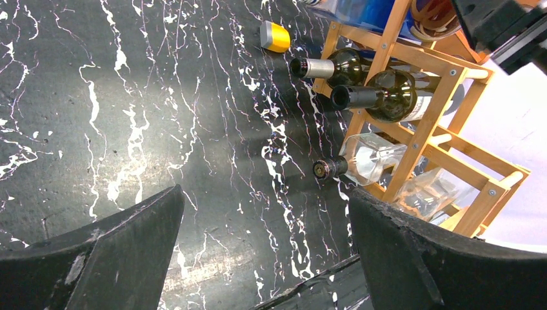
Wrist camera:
1. From the wrist camera's view, toward which side should the bottle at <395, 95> be moved to get in line with the gripper?
left
2. Identify the direction, left or right, in which the wine rack at <429, 141> must move to be horizontally centred in the picture.
left
3. Would a 30 centimeters advance of the gripper push its fingertips past the spot where they're even with the bottle? True or false?
true
